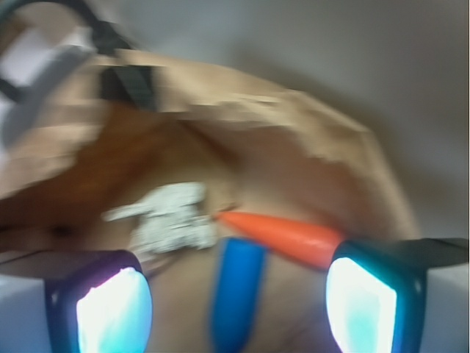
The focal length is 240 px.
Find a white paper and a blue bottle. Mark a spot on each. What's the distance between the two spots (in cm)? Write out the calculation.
White paper: at (170, 216), depth ≈ 17.7 cm
Blue bottle: at (237, 291), depth ≈ 16.8 cm
Offset across the image ≈ 7.0 cm
Depth offset = 17.7 - 16.8 = 0.9 cm
Distance = √(offset across the image² + depth offset²) = √(7.0² + 0.9²) = 7.1 cm
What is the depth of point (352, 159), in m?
0.113
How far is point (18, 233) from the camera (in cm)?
14.5
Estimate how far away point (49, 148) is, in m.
0.131
